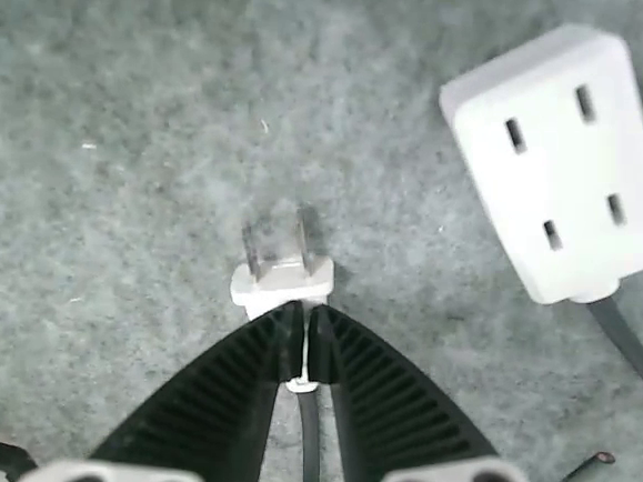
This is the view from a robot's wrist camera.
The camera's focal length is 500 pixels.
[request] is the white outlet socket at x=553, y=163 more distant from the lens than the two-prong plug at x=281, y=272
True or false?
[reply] false
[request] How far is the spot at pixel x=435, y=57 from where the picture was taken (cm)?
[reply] ~10 cm
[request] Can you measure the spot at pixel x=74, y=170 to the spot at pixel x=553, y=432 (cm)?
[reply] ~14 cm
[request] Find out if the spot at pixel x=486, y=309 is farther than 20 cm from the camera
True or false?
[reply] false
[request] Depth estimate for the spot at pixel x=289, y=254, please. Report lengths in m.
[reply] ~0.12 m
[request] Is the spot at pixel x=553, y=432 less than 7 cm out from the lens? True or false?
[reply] false
